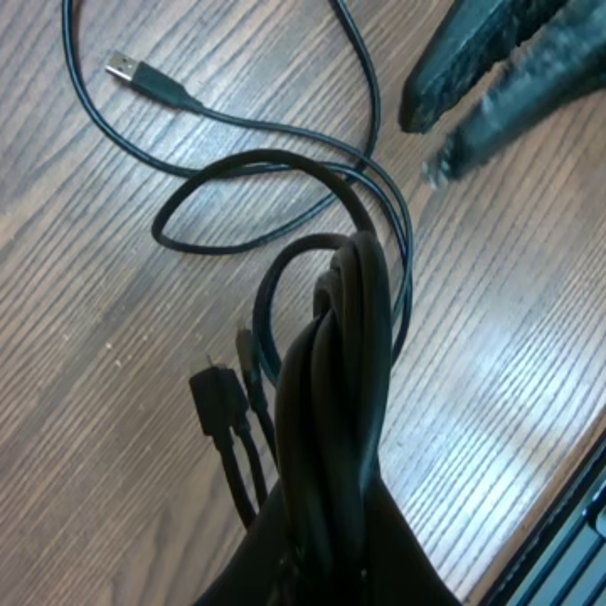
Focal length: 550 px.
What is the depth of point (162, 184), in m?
0.295
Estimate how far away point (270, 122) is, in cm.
30.2
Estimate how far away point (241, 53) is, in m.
0.296
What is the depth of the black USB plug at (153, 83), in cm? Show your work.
Physical size ≈ 5.3 cm
Edge pixels: (107, 61), (202, 108)
Apparent size = √((202 - 107)² + (108 - 61)²) = 106 px
Depth = focal length · physical size / apparent size = 550 · 5.3 / 106 = 27.5 cm
